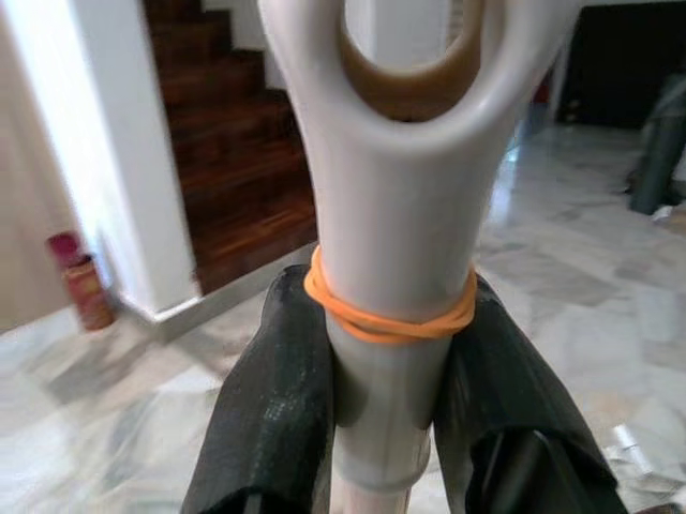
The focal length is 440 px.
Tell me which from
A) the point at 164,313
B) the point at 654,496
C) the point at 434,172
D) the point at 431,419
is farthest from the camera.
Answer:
the point at 164,313

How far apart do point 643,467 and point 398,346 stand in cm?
106.5

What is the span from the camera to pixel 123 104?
98.8 centimetres

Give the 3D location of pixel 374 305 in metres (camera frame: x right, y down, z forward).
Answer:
(0.004, 0.007, 0.059)

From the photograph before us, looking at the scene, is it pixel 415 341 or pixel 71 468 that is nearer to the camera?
pixel 415 341

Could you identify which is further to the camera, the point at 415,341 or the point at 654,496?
the point at 654,496

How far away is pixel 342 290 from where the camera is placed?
0.060 m

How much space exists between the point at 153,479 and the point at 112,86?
2.790 feet

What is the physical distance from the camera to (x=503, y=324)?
80 mm

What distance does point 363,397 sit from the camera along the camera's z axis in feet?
0.237

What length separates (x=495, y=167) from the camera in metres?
0.063

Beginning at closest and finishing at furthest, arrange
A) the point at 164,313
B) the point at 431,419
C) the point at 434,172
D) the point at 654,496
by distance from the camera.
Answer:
the point at 434,172
the point at 431,419
the point at 654,496
the point at 164,313

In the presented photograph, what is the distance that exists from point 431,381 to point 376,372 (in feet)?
0.034

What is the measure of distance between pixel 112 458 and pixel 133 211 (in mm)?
572

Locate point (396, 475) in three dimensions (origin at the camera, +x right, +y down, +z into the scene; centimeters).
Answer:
(1.1, 4.7, 9.3)

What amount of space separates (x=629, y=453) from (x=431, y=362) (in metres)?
1.069

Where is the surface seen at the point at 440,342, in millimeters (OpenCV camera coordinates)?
(14, 13, 65)

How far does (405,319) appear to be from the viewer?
0.202 ft

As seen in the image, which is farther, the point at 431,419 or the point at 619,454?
the point at 619,454

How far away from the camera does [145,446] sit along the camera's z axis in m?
0.980

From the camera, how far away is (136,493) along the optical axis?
34.98 inches

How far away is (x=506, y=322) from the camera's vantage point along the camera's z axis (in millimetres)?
83

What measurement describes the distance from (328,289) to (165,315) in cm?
131.2
